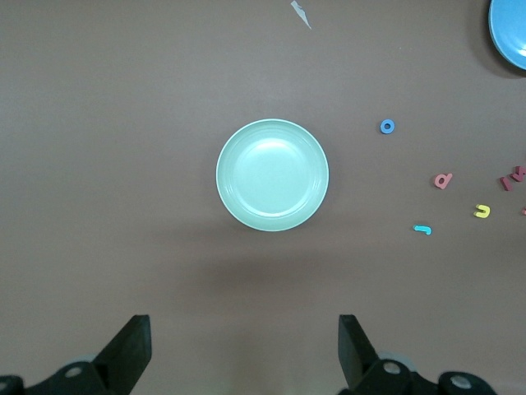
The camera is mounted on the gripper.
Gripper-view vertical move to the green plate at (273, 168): up
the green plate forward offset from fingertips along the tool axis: 42.3 centimetres
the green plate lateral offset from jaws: right by 2.3 centimetres
